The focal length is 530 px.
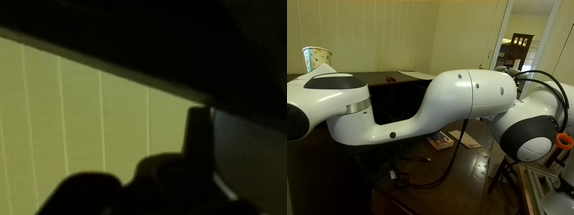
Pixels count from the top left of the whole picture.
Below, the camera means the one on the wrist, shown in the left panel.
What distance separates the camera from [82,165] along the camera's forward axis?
2.401 ft

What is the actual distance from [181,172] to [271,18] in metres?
0.059

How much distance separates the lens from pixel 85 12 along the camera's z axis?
15.3 centimetres

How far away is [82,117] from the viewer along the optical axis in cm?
69.8

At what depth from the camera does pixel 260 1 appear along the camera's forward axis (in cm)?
6.9

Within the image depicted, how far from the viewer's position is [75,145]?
2.388ft

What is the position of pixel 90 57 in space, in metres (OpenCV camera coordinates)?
(-0.015, -0.014, 0.149)

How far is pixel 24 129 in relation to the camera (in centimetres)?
81.2

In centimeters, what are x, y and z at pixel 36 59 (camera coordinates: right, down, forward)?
(-14.3, -6.6, 73.3)

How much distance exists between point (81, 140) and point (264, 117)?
61.5 centimetres

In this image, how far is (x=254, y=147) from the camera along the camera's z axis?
0.440 feet

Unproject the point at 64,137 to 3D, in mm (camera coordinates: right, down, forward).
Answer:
(-105, 40, 743)

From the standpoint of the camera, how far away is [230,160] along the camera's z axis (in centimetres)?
13.3

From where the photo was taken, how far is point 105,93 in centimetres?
65.1

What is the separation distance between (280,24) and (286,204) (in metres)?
0.064
